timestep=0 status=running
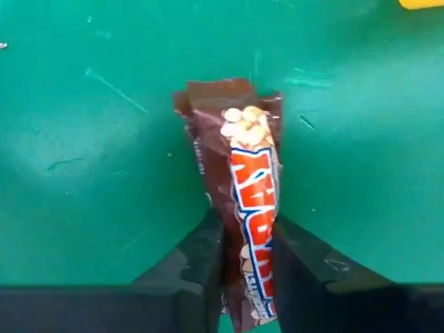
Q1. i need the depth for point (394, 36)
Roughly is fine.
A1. 100 millimetres

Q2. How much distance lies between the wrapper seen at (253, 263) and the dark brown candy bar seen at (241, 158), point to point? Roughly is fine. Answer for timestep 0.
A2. 30 millimetres

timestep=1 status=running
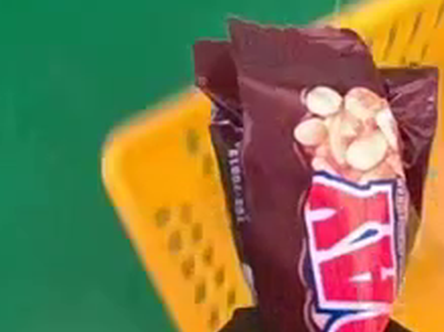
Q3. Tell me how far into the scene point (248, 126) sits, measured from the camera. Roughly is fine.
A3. 86 millimetres

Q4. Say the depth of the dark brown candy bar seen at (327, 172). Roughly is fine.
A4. 81 millimetres

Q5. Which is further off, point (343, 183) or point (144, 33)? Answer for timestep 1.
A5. point (144, 33)

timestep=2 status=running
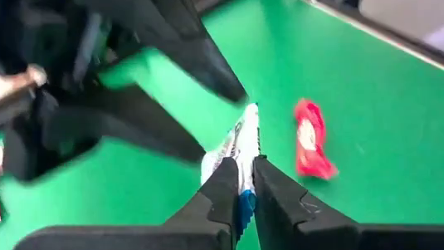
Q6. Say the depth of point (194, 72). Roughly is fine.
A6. 106 millimetres

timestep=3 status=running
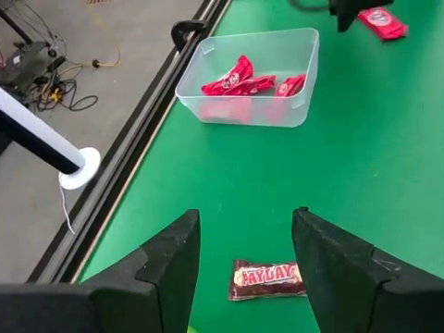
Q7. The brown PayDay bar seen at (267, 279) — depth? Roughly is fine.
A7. 292 millimetres

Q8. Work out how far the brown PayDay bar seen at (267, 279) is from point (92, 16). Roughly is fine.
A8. 3430 millimetres

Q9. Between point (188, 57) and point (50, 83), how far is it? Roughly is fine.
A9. 2482 millimetres

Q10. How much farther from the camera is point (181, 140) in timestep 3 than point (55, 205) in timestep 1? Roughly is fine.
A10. 260 millimetres

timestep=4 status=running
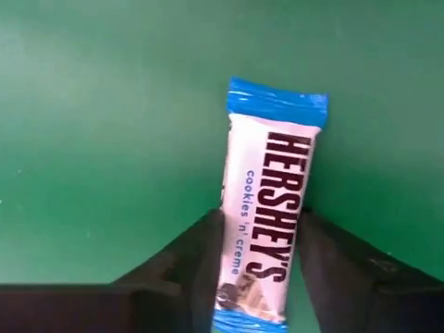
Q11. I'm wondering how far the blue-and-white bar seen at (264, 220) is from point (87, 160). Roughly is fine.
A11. 69 millimetres

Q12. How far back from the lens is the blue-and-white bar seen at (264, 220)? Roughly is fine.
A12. 93 millimetres

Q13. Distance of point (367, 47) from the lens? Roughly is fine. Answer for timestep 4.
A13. 87 millimetres

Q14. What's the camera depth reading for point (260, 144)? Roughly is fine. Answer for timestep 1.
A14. 85 millimetres

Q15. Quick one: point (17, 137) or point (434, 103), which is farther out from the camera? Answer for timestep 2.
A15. point (434, 103)

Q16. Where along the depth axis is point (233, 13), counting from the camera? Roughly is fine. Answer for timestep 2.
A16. 438 millimetres

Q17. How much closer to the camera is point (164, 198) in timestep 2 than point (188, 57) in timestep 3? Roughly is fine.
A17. 276 millimetres

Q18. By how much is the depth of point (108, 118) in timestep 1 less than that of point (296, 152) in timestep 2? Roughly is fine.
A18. 70 millimetres

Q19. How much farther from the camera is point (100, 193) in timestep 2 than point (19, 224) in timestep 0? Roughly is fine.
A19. 174 millimetres

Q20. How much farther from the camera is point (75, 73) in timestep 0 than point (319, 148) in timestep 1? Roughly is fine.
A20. 24 millimetres

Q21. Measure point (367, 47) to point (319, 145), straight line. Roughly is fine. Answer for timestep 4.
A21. 32 millimetres

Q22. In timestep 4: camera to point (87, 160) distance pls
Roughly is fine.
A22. 112 millimetres

